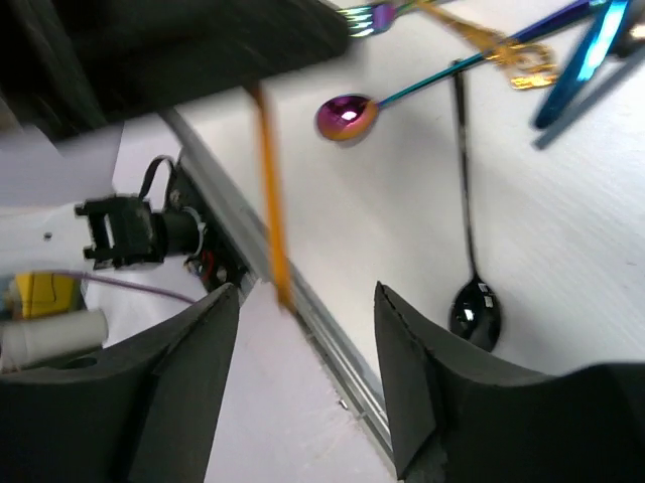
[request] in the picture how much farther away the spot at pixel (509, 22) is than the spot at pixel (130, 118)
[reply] 128 mm
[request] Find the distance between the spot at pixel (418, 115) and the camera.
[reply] 302 mm
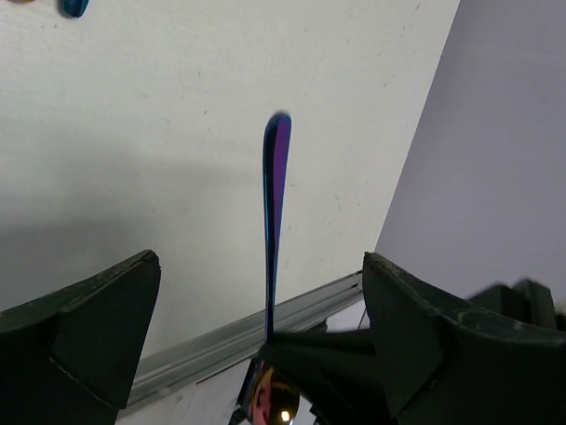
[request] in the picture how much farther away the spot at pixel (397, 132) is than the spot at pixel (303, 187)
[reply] 166 mm
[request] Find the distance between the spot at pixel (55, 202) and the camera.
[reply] 200 mm
